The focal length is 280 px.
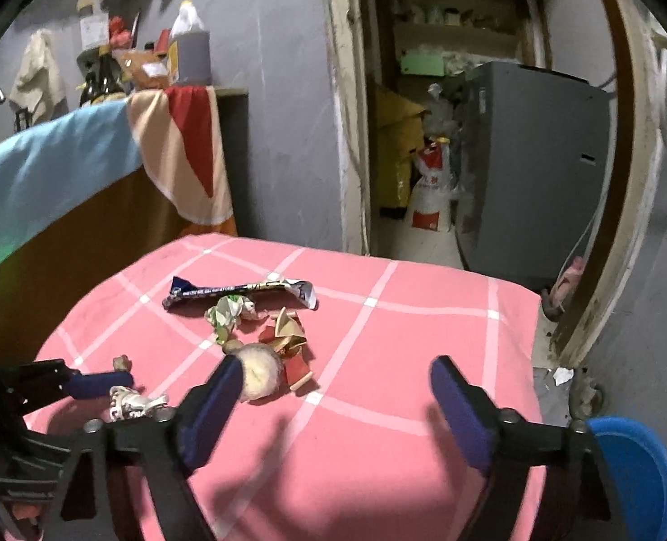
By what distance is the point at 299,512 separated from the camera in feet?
0.32

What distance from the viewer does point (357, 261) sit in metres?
0.30

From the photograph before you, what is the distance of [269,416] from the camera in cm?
15.2

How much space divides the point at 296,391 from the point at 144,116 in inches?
16.95

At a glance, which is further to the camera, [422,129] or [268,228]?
[422,129]

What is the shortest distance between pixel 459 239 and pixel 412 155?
513mm

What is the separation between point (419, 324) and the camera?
20.6 centimetres

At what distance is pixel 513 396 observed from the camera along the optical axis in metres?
0.13

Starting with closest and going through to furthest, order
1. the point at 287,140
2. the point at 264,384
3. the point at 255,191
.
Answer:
the point at 264,384
the point at 287,140
the point at 255,191

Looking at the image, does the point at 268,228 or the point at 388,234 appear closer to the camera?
the point at 268,228

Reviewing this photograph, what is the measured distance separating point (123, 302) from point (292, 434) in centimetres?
23.4

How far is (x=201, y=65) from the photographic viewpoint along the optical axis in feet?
1.24

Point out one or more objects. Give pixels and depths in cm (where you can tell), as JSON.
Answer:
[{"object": "blue basin", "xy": [630, 478]}, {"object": "grey cabinet", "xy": [531, 171], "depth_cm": 68.9}]

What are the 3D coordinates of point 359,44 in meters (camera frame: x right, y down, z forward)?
(0.052, -0.471, 0.431)

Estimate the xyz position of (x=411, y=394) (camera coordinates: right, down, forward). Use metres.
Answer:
(0.048, 0.076, 0.153)

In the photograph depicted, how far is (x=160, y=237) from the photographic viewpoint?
39.3 centimetres

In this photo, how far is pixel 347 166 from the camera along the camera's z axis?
0.57 metres

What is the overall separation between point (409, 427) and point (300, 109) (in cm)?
58.7
